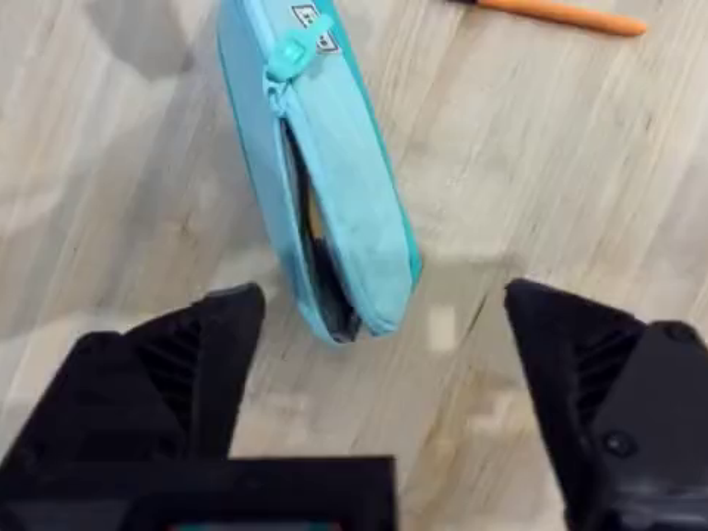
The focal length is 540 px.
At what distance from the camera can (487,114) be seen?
361 millimetres

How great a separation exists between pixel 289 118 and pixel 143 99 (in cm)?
15.2

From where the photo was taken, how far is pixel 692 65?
353 millimetres

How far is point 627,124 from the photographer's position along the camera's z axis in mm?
358

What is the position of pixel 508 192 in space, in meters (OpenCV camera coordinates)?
(0.106, -0.050, 0.365)

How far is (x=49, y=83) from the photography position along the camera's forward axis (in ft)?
1.214

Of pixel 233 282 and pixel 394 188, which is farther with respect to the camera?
pixel 233 282

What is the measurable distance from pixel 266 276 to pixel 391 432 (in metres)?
0.142

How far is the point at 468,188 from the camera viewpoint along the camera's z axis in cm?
36.6

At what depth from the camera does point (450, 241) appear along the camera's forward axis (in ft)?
1.214

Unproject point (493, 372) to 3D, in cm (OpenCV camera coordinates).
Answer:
(9.9, 7.6, 37.8)

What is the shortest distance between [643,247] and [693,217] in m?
0.040

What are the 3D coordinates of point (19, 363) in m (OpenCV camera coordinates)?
(-0.232, 0.068, 0.389)

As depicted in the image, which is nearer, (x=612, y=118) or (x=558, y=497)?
(x=612, y=118)

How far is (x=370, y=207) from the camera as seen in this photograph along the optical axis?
0.307m

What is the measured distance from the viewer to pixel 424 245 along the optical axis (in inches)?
14.60

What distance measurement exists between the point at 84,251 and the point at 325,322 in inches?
7.43

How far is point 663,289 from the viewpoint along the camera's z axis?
36.8 cm

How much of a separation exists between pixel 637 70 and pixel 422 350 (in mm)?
241

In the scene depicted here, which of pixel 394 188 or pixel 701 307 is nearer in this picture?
pixel 394 188

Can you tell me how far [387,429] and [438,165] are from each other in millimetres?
189
